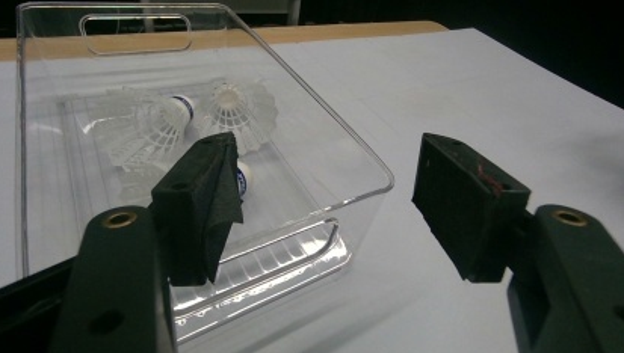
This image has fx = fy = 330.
In the actual world, the shuttlecocks at (145, 121) is how far from the surface at (330, 151)? Tell me briefly.
Just about 15.0 cm.
In the actual world, the surface at (157, 263) is how far from the surface at (367, 30)? Tell me briefly.
Just about 62.3 cm.
In the actual world, the surface at (363, 278) is how far from the surface at (23, 166)? Tell me briefly.
Just about 19.0 cm.
In the actual world, the surface at (426, 264) is how far from the surface at (487, 109)? Tell me briefly.
Just about 28.2 cm.
Say the depth of the shuttlecocks at (145, 121). Tell me briefly.
About 25.6 cm.
